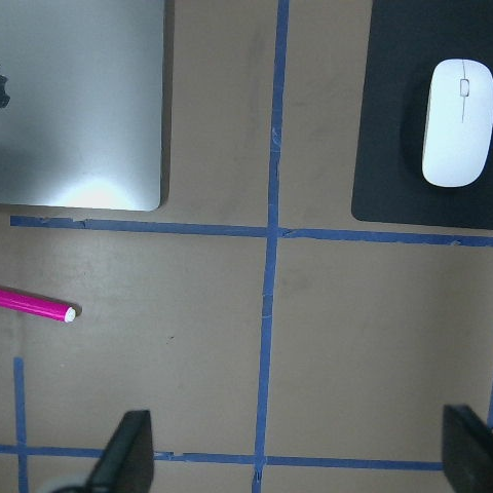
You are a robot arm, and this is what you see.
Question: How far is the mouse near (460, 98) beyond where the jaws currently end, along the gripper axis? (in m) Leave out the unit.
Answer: 0.277

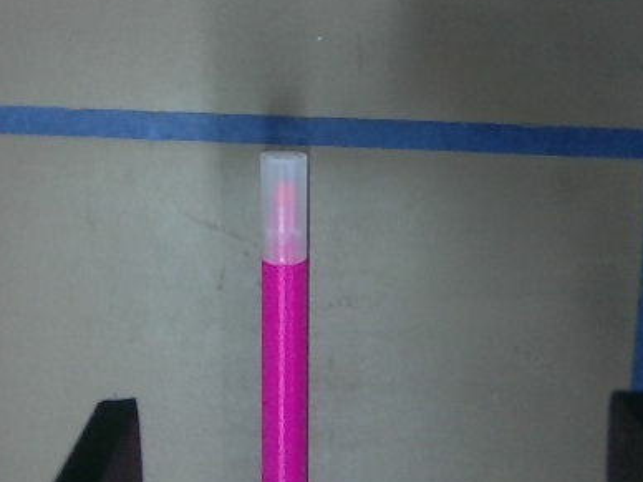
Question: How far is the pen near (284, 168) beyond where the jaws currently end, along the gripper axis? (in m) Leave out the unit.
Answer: 0.099

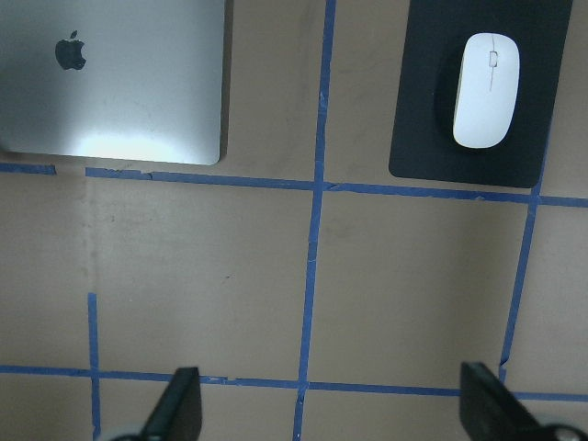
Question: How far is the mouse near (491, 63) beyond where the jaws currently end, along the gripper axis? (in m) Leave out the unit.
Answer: 0.280

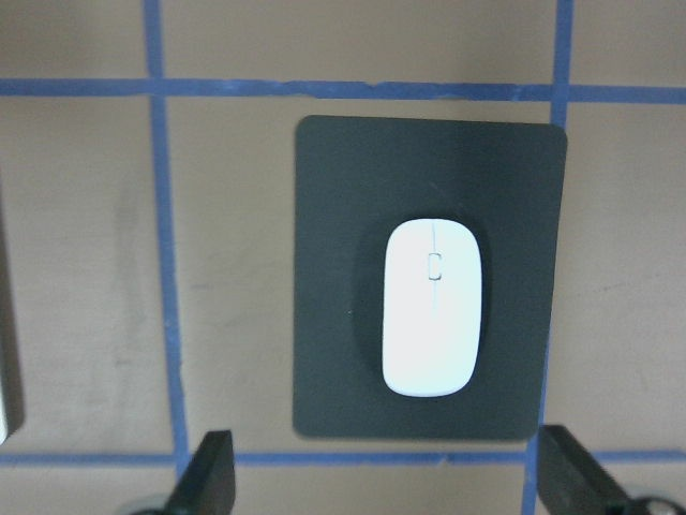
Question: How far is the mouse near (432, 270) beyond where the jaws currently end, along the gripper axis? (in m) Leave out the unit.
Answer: 0.134

